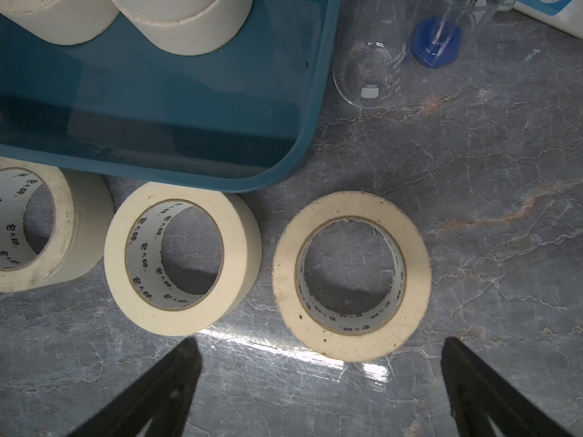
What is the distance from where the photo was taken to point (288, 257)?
186 millimetres

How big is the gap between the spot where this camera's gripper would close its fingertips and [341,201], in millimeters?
106

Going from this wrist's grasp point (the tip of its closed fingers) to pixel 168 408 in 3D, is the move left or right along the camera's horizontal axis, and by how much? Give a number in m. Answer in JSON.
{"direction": "left", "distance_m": 0.052}

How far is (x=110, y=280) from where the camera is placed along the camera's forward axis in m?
0.21

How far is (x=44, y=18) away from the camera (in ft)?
0.77

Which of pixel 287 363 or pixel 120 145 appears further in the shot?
pixel 120 145

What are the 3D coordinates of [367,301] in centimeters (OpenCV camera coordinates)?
(6.7, 6.6, 20.8)

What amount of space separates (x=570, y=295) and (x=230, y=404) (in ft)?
0.98

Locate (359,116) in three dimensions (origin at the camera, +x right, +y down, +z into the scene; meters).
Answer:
(0.062, -0.085, 0.213)

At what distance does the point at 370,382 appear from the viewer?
0.21 meters

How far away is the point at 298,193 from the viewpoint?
222mm

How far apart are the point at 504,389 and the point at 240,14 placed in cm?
29.1

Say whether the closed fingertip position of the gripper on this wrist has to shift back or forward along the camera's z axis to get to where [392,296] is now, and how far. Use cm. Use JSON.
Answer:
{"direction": "forward", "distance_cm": 9.0}

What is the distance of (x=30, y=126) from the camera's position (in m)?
0.27

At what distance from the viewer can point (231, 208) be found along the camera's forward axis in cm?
19.6

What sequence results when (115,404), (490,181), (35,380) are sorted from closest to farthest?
1. (115,404)
2. (490,181)
3. (35,380)

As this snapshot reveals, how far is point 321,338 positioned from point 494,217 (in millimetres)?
170

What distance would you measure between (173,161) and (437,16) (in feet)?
0.88

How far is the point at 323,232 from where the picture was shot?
217 millimetres

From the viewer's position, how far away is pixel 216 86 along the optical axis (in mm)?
238

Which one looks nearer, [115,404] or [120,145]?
[115,404]

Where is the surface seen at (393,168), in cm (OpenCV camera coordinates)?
(9.0, -4.1, 20.7)

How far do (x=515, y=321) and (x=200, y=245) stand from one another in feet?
0.91

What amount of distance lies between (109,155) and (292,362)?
0.811ft

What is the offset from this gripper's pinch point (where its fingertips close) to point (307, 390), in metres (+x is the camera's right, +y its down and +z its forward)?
(0.004, 0.090, 0.120)

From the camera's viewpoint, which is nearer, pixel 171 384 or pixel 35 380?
pixel 171 384

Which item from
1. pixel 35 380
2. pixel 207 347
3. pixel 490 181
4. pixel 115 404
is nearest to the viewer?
pixel 115 404
